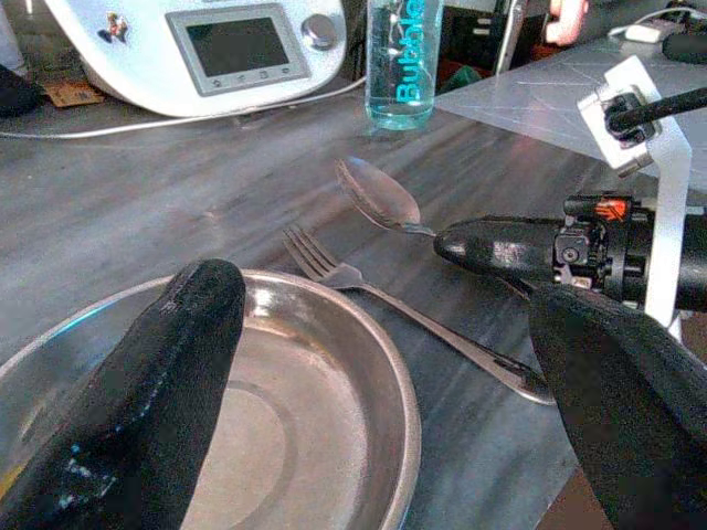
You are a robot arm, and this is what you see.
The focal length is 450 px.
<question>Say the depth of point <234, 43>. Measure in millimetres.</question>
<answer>About 431 mm</answer>
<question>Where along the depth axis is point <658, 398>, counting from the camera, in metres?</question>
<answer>About 0.062 m</answer>
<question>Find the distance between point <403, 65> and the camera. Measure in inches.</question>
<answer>About 15.6 in</answer>
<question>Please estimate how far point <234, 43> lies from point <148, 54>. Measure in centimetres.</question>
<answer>About 8.2 cm</answer>
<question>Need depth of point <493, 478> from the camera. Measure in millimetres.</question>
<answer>About 167 mm</answer>
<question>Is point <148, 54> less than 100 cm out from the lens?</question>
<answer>Yes</answer>
